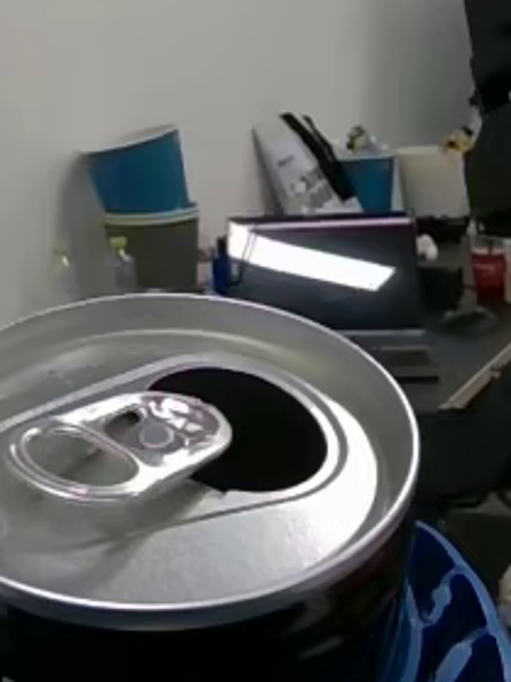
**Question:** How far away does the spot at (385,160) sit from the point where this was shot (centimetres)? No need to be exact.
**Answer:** I'd say 272 cm.

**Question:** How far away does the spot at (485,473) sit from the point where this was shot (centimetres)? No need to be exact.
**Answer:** I'd say 50 cm.

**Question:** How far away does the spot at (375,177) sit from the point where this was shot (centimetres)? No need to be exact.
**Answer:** I'd say 271 cm.

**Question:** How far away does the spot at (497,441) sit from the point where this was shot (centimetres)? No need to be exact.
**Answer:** I'd say 50 cm.

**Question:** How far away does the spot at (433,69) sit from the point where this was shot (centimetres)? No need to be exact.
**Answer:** I'd say 344 cm.

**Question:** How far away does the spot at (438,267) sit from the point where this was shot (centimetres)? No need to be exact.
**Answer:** I'd say 202 cm.

